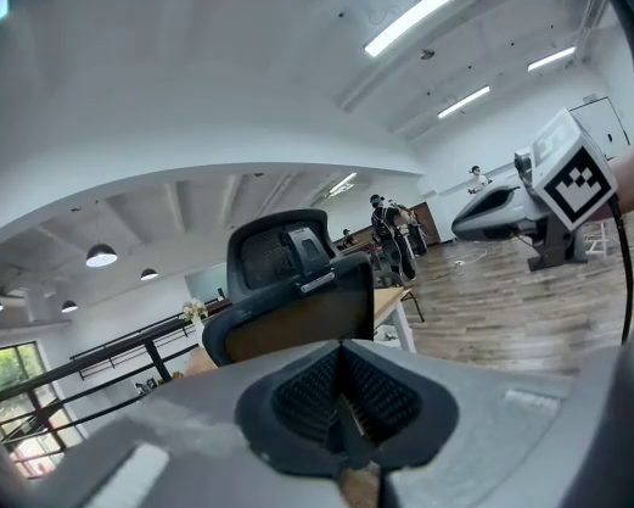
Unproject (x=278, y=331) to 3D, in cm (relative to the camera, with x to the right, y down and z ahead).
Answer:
(-8.7, 17.2, 39.0)

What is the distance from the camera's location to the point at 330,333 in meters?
0.50

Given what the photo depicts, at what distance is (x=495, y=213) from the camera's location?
0.14 metres

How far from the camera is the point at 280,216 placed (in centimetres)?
45.4

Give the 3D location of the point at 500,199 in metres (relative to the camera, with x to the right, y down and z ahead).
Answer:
(0.236, -0.069, 0.165)

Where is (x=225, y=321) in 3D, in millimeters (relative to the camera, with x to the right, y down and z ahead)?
(-175, 128, 328)

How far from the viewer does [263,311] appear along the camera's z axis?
1.181 ft

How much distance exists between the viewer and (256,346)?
361mm

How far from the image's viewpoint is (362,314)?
56.6 cm

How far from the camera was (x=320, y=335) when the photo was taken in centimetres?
47.6

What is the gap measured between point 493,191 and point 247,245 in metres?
0.47

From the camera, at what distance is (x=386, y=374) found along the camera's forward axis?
2.68 inches

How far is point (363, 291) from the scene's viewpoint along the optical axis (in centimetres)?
54.3
